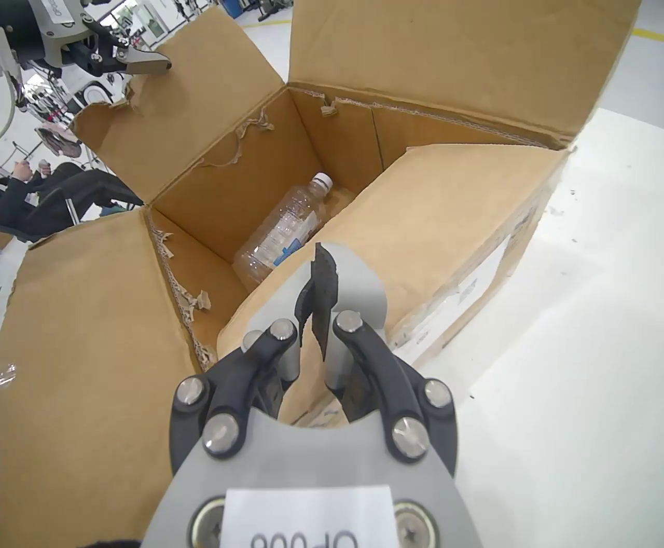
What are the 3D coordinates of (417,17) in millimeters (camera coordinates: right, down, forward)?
(66, -175, 164)

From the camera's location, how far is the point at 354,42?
0.21m

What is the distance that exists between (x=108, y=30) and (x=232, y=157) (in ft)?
0.55

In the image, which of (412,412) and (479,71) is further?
(479,71)

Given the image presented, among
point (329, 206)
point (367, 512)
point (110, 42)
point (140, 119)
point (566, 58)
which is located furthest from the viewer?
point (329, 206)

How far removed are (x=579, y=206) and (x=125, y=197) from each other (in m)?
2.17

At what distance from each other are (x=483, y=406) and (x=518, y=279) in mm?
124

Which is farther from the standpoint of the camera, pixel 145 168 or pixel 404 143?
pixel 145 168

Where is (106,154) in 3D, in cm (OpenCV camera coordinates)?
(-25.2, -12.6, 27.4)

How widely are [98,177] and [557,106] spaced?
2.05 m

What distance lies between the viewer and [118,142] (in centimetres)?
27.5

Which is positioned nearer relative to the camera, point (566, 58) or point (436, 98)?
point (566, 58)

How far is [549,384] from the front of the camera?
19.2 cm

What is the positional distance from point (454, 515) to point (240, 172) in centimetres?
36.9

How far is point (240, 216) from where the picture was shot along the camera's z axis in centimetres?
37.3

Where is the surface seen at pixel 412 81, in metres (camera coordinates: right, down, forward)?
(0.068, -0.140, 0.186)

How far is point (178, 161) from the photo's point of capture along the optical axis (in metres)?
0.30

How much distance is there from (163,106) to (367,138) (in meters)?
0.24

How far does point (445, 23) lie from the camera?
155 millimetres

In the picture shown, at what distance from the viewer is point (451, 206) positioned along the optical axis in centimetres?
15.1

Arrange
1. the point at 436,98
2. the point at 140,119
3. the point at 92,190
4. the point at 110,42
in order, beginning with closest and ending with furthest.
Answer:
the point at 436,98 → the point at 110,42 → the point at 140,119 → the point at 92,190

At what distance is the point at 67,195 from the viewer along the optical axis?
1.31m

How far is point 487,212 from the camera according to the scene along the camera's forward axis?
0.442 ft
